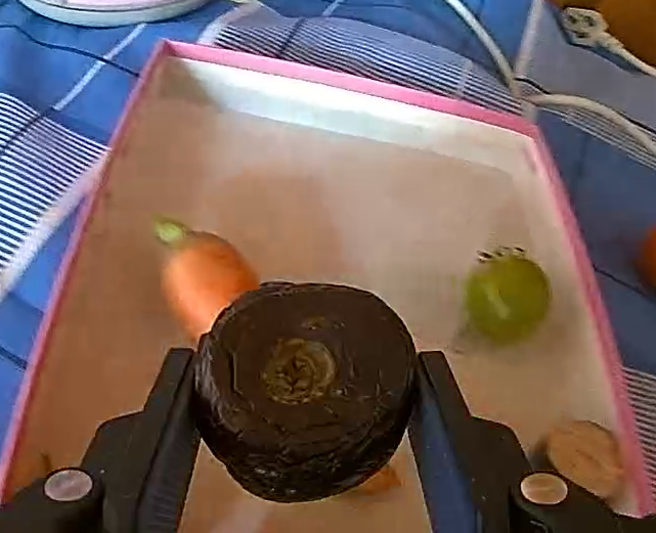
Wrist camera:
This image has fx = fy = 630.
Question: which is nearer, pixel 622,523 or pixel 353,296
Answer: pixel 622,523

Question: which is nearer, pixel 349,226 or pixel 115,238
Answer: pixel 115,238

Question: which is nearer, pixel 626,419 or pixel 193,147
Answer: pixel 626,419

